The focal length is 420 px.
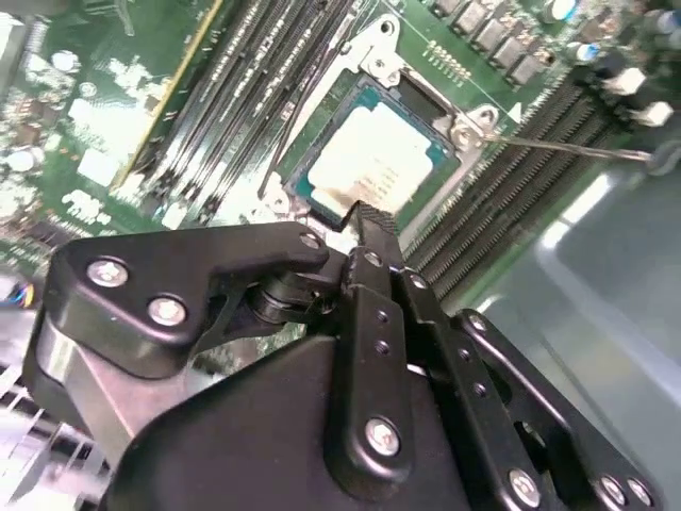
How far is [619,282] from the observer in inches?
6.55

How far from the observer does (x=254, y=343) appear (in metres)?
0.23

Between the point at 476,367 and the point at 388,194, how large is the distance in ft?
0.35

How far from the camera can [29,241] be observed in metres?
0.20

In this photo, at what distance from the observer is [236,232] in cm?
10.3

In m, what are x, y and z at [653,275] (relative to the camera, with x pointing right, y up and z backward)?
(0.118, -0.009, -0.156)

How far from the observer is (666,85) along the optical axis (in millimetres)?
182

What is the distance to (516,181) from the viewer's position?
7.75 inches

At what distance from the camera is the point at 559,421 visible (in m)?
0.10

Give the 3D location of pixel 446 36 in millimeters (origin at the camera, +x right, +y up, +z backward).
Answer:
(43, 86, -168)

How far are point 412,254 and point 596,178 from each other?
9.5cm

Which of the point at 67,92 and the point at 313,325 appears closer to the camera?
the point at 313,325

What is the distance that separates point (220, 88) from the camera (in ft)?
0.56

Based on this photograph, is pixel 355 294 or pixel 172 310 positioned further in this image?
pixel 355 294

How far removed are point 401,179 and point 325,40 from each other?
0.211ft

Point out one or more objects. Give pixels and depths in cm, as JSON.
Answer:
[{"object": "small square silver-topped cpu", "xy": [378, 153], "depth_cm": 18.0}]

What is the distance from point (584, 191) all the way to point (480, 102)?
0.232ft

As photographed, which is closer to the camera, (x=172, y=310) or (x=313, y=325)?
(x=172, y=310)
